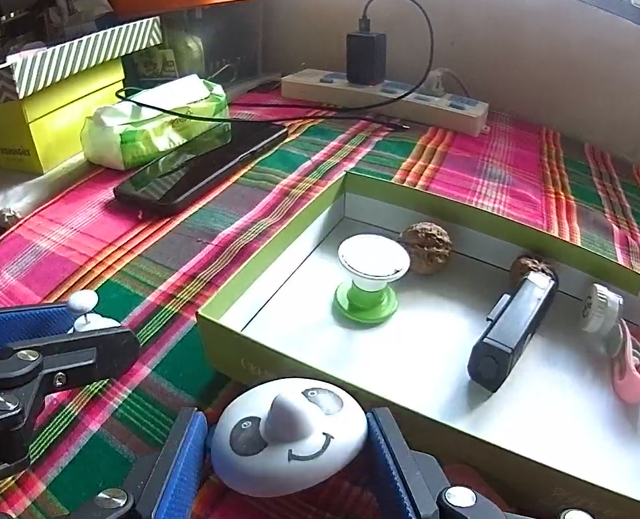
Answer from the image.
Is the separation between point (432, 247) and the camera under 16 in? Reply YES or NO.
YES
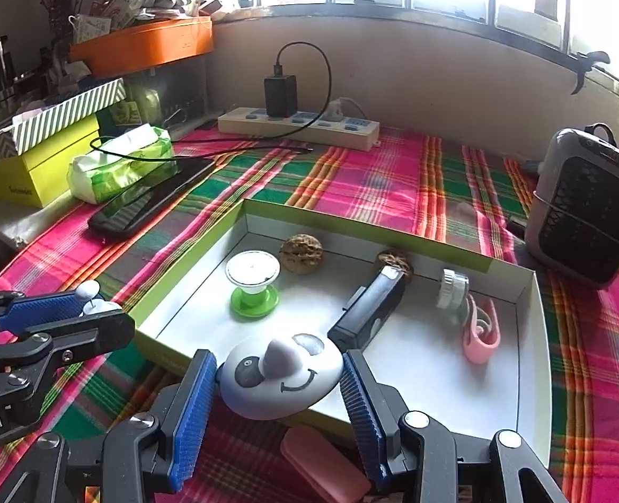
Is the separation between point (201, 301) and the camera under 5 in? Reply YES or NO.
NO
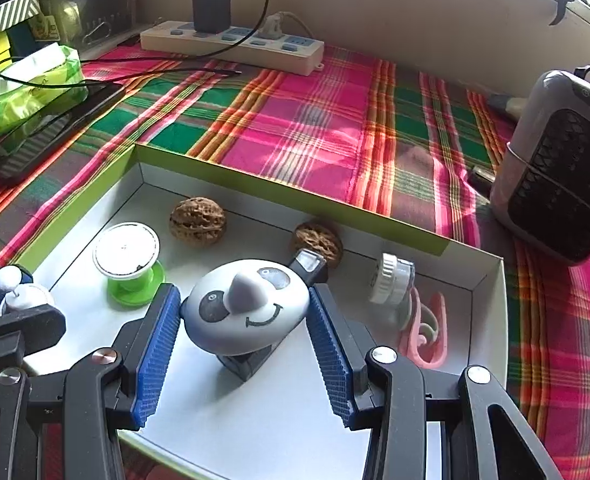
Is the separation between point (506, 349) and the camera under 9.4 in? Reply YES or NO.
YES
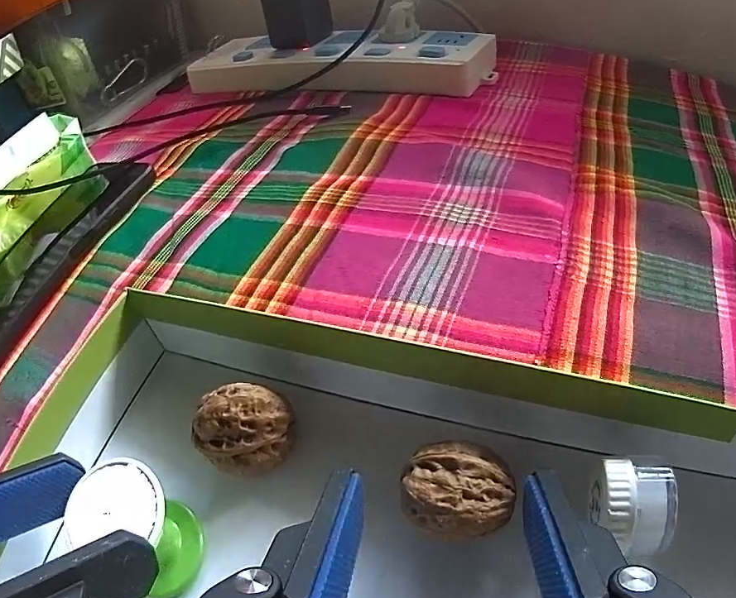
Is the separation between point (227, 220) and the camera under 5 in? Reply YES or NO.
NO
